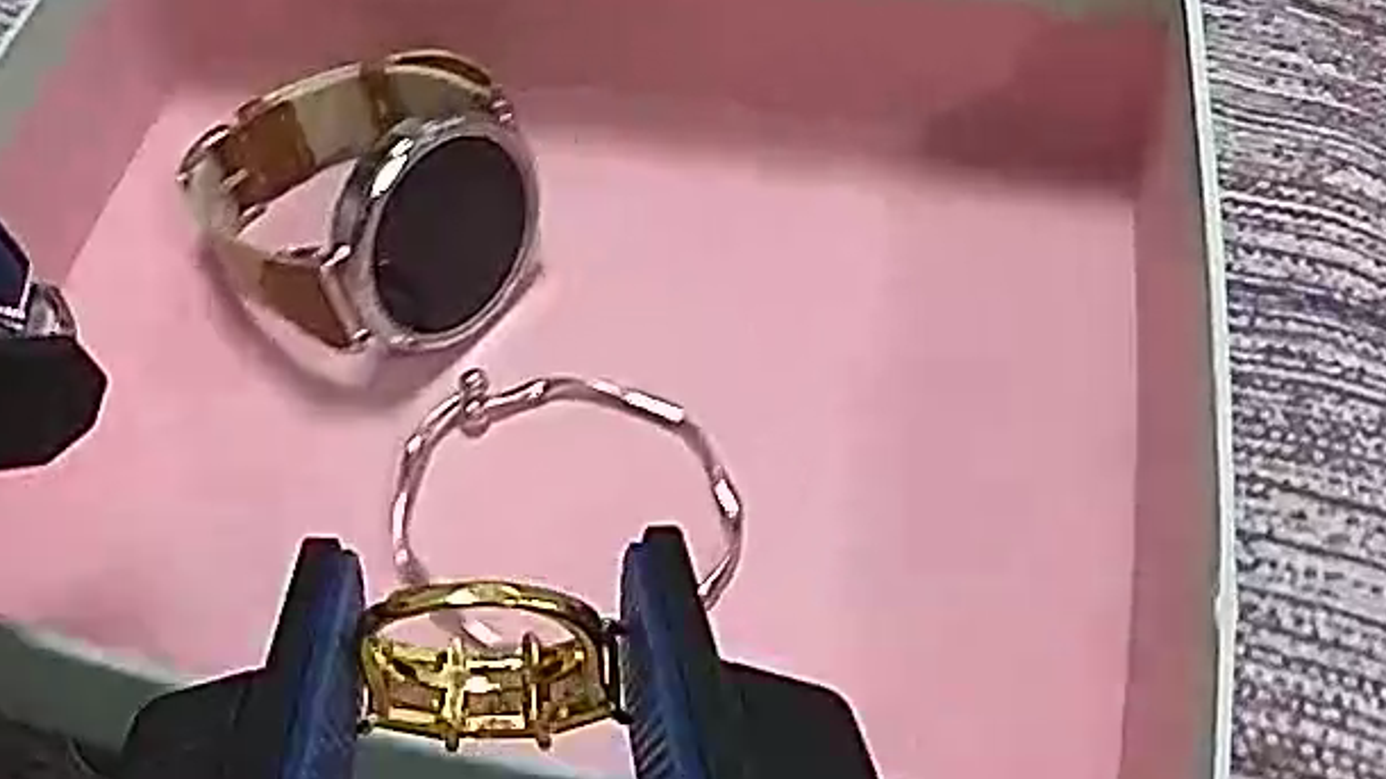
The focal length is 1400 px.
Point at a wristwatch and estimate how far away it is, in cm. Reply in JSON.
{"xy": [432, 237], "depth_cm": 22.4}
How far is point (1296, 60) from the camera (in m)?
0.250
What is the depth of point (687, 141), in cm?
25.9
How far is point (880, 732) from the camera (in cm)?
18.3
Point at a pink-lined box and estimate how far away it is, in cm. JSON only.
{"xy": [887, 196], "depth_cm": 24.6}
